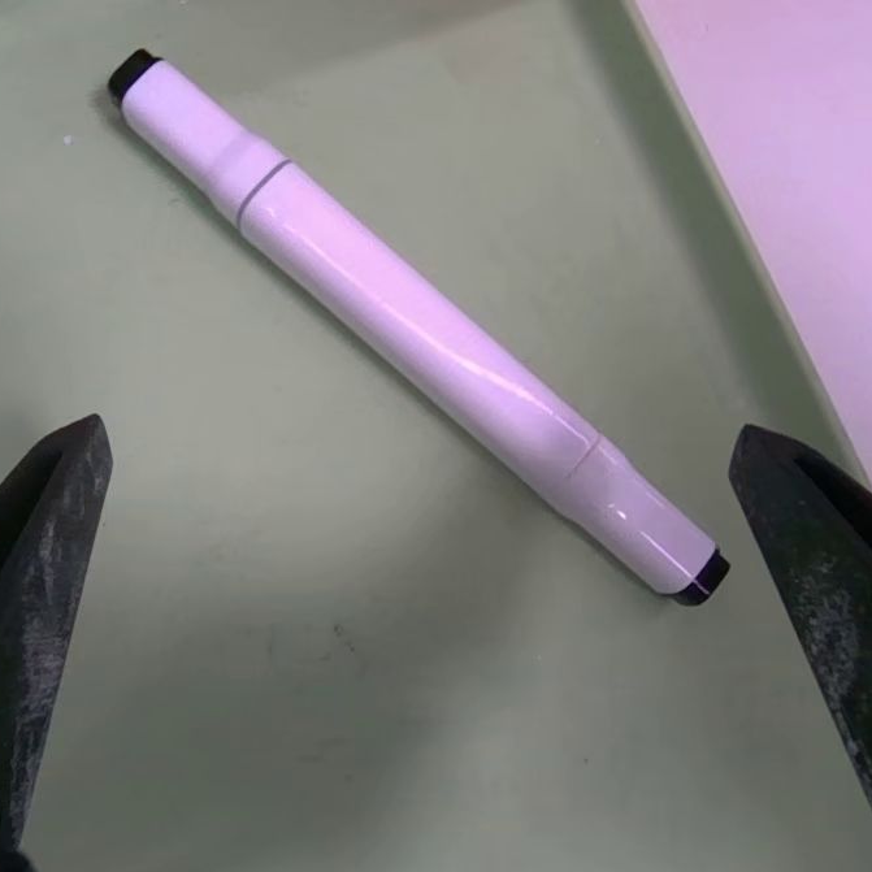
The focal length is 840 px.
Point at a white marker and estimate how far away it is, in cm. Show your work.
Location: (407, 317)
Opposite edges: (119, 68), (711, 591)
Size in pixels = sqrt((711 - 119)^2 + (591 - 68)^2) = 790 px
Physical size: about 15.0 cm
Depth = focal length * physical size / size in pixels = 840 * 15.0 / 790 = 15.9 cm
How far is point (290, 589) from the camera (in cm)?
16.3
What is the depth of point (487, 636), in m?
0.165
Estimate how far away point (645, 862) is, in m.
0.163
